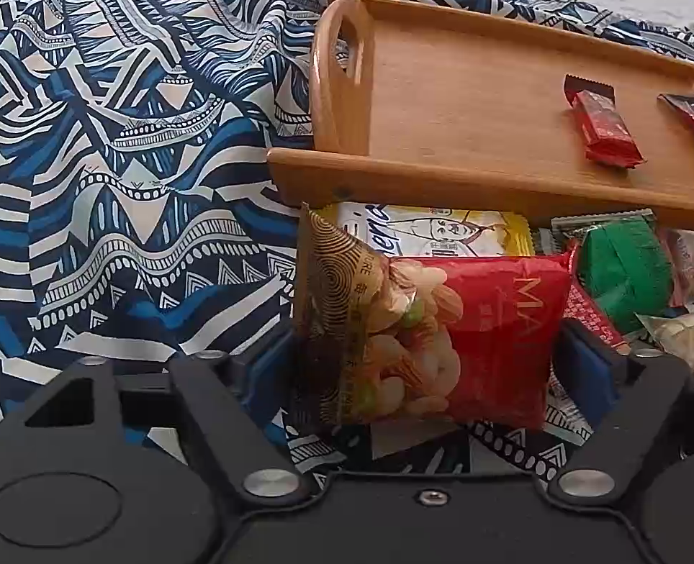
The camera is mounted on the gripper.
1. From where the camera sits, does pixel (661, 226) lie nearer than pixel (547, 380)? Reply YES or NO.
NO
2. Camera distance of pixel (541, 385)? Answer in inches.
5.4
3. Kindly provide the distance between pixel (541, 385) and pixel (318, 288). Answer in inches.
2.5
4. Find which of pixel (498, 62) and pixel (318, 288) lies farther from the camera.
pixel (498, 62)
5. What is the distance between the camera and pixel (376, 43)? Answer in inches.
13.8
6. Estimate depth: pixel (536, 55). Answer in inches.
14.7
7. Between pixel (376, 43) and pixel (536, 55), what's the distance? Answer in inches.
5.1
